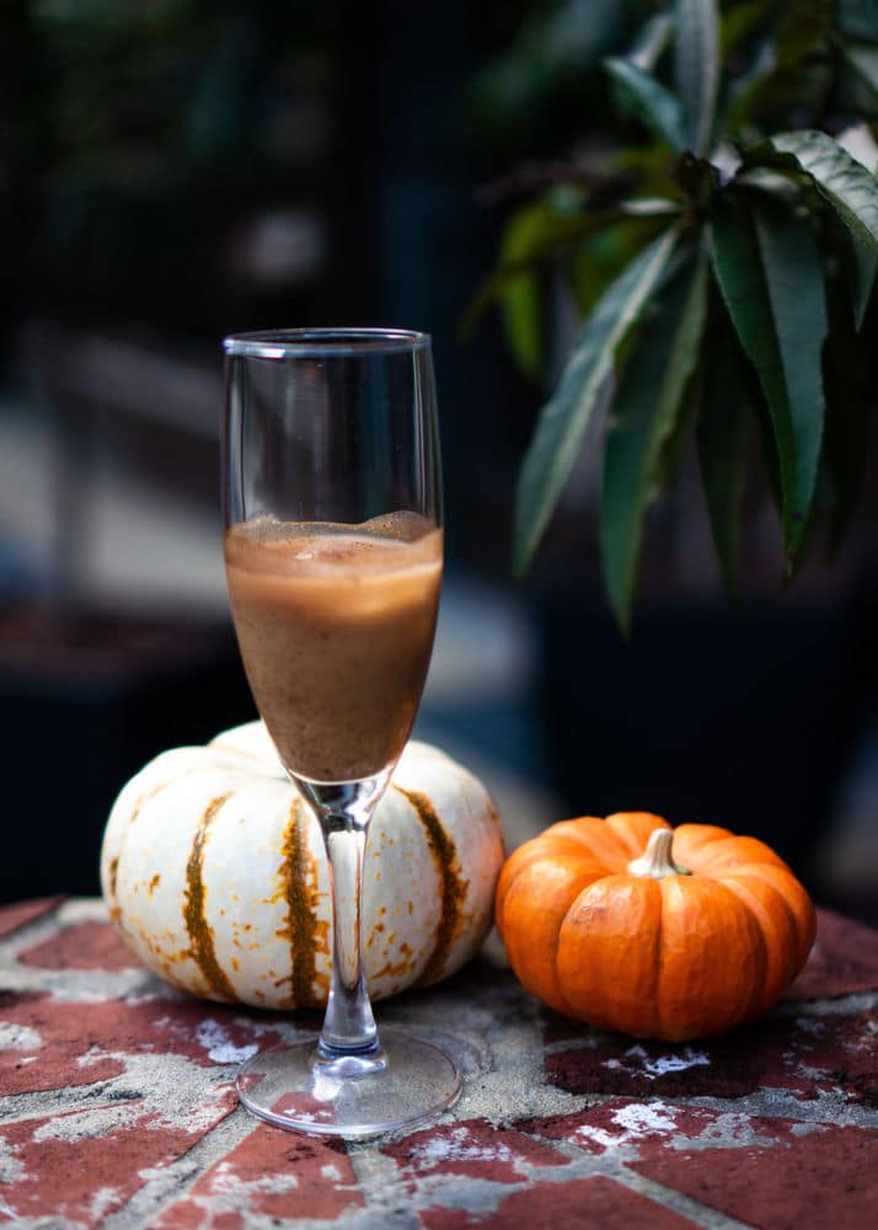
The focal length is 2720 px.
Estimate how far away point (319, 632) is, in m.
0.723
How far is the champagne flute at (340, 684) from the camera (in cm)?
72.1
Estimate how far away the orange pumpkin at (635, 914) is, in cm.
77.5
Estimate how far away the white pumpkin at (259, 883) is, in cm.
80.1
